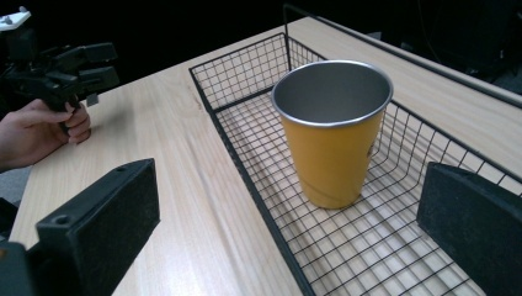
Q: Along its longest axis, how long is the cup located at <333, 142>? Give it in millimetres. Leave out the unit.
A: 113
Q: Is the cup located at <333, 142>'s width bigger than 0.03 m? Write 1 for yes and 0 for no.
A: 1
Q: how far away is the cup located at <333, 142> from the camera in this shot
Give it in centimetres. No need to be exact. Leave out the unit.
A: 18
